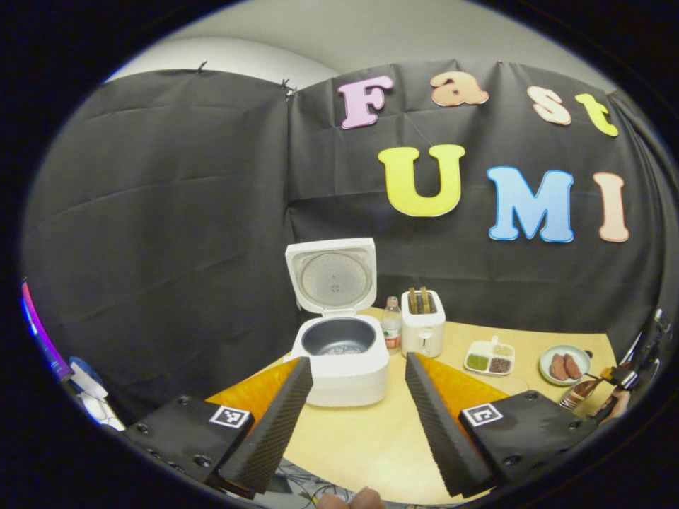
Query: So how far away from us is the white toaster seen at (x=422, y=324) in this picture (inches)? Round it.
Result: Approximately 25 inches
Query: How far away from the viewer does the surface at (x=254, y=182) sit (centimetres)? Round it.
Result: Approximately 105 centimetres
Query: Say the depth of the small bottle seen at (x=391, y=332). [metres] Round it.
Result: Approximately 0.69 metres
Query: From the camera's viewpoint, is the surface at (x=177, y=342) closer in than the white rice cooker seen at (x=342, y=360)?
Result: No
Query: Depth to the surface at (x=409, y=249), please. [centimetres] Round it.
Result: Approximately 96 centimetres
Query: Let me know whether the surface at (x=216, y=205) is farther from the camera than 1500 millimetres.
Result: No
